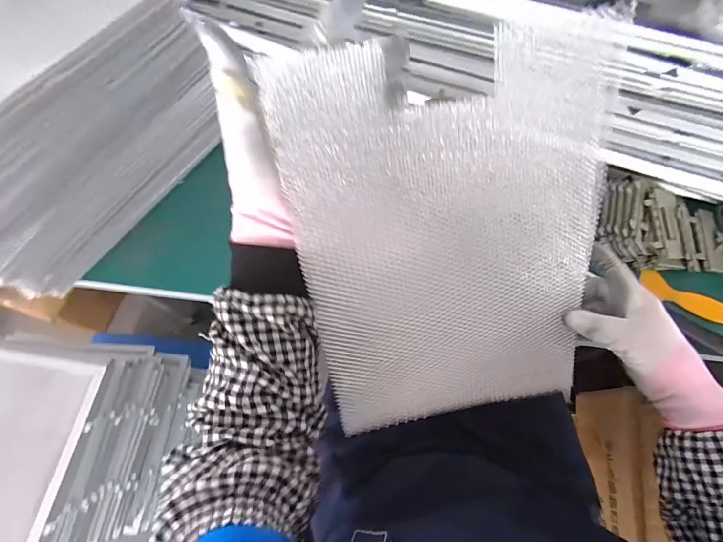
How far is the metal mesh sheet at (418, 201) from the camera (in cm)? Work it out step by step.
Edge pixels: (381, 41), (381, 428)
Real size: about 34.5 cm
Size in pixels = 428 - 41 = 387 px
Focal length: about 380 px
Depth = focal length * real size / size in pixels = 380 * 34.5 / 387 = 33.9 cm
